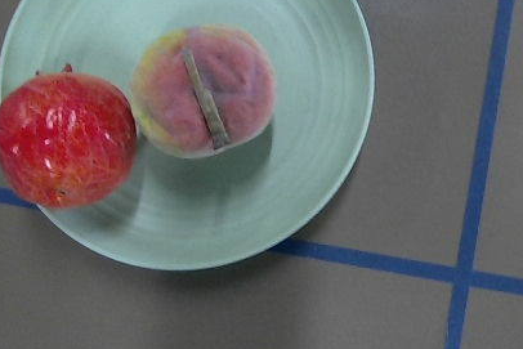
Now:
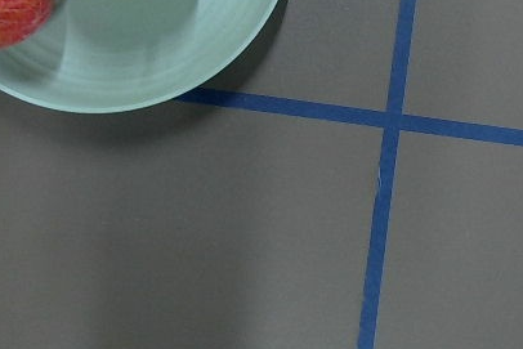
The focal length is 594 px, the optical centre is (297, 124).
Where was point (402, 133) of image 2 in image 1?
[472, 289]
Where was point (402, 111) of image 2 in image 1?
[473, 267]
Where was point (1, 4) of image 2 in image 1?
[91, 177]
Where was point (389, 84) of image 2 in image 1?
[460, 239]
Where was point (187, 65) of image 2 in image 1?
[260, 217]
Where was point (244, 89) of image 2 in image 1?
[313, 238]
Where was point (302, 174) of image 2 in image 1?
[369, 327]
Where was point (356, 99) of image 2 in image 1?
[425, 254]
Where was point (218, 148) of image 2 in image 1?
[287, 297]
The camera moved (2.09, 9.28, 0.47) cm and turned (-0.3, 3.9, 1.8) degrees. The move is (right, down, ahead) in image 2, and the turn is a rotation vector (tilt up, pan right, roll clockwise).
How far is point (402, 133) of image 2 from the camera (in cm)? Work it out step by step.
Match in image 1: (472, 289)
Lens distortion: small
Corrected for the turn = (472, 289) rotated by (0.3, -3.9, -1.8) degrees = (434, 278)
Disparity in y = 278 - 133 = 145 px
Pixels from centre = 278 - 124 = 154 px
Depth = (focal length * move down - pixels from centre * move ahead) / disparity = (594 * 9.28 - 154 * 0.47) / 145 = (5512.32 - 72.38) / 145 = 5439.94 / 145 = 37.5 cm
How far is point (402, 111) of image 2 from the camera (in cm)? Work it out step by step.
Match in image 1: (473, 267)
Lens distortion: small
Corrected for the turn = (473, 267) rotated by (0.3, -3.9, -1.8) degrees = (434, 256)
Disparity in y = 256 - 111 = 145 px
Pixels from centre = 256 - 124 = 132 px
Depth = (focal length * move down - pixels from centre * move ahead) / disparity = (594 * 9.28 - 132 * 0.47) / 145 = (5512.32 - 62.04) / 145 = 5450.28 / 145 = 37.6 cm
